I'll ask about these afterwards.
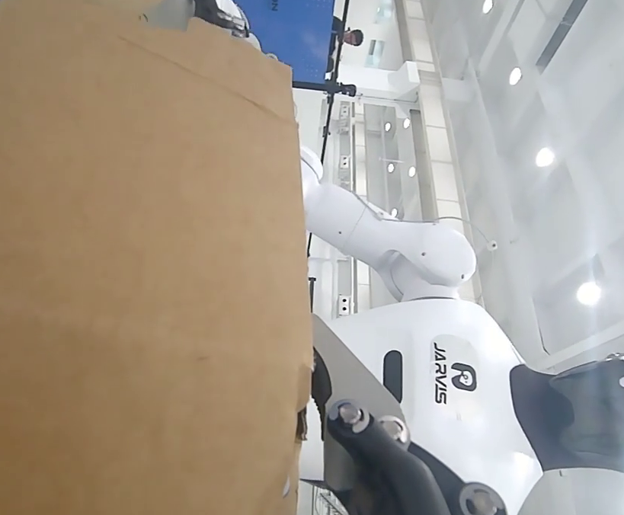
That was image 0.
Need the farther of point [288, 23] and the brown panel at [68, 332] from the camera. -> point [288, 23]
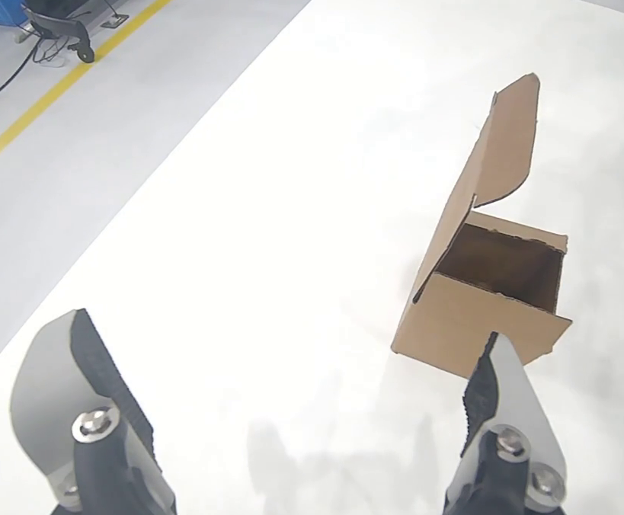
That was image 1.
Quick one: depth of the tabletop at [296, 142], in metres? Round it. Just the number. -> 0.4
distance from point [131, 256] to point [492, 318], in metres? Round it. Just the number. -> 0.3
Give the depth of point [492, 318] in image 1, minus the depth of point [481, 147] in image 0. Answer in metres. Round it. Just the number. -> -5.9
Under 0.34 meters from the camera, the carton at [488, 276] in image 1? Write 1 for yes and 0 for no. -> 1
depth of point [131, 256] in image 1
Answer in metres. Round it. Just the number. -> 0.3
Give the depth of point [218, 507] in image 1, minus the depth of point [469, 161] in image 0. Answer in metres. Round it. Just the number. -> -6.0
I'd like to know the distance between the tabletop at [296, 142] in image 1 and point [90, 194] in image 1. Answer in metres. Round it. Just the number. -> 1.2
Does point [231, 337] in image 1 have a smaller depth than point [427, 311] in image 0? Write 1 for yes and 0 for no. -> 1
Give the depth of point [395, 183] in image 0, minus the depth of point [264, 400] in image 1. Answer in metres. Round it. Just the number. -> 6.8
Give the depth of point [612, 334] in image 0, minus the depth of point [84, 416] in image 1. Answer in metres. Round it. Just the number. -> 3.7
